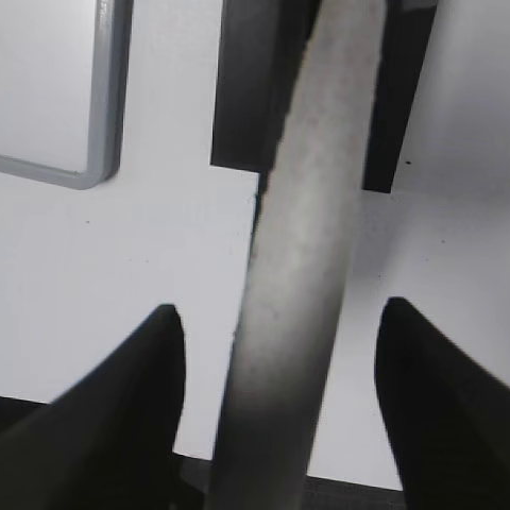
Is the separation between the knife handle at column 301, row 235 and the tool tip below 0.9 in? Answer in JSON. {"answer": false}
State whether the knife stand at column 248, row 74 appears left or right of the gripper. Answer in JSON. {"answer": "left"}
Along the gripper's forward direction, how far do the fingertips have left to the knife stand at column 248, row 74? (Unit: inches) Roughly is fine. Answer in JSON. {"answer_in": 4}
